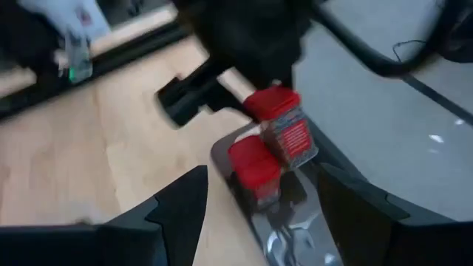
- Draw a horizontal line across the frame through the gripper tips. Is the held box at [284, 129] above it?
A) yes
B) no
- A) yes
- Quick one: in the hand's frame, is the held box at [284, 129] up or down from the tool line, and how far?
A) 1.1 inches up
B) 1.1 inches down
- B) 1.1 inches down
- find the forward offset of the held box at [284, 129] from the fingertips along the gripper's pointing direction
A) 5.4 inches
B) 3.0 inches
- A) 5.4 inches
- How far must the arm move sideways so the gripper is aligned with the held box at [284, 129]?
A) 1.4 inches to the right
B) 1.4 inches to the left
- A) 1.4 inches to the right
